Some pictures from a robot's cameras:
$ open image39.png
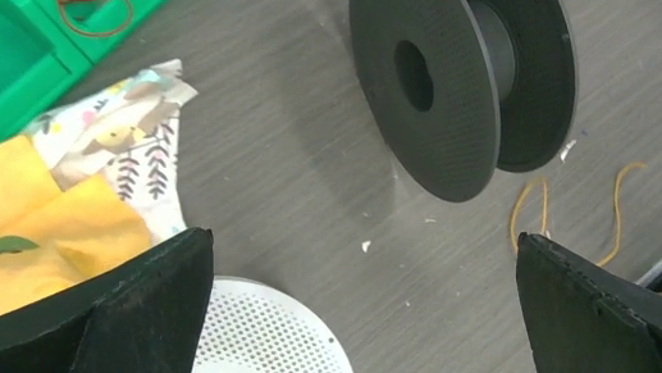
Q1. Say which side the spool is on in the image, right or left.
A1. right

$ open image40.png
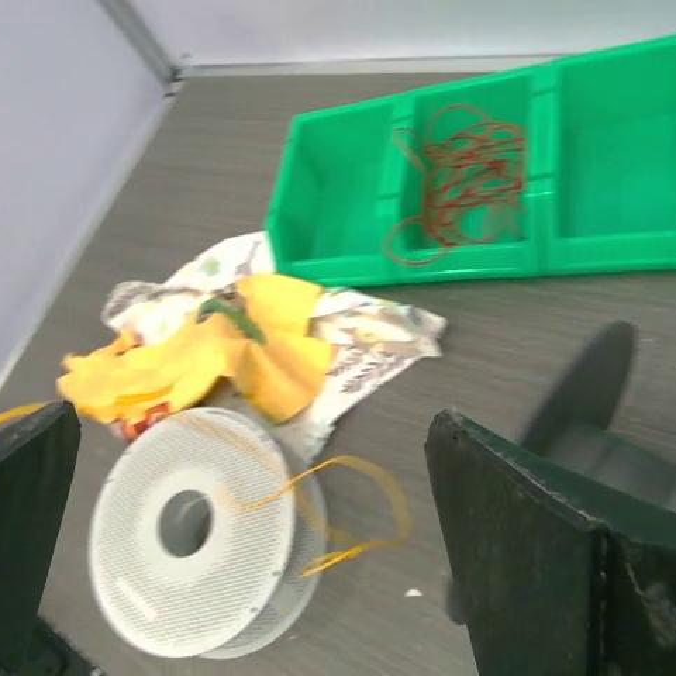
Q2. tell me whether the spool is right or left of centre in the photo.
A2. left

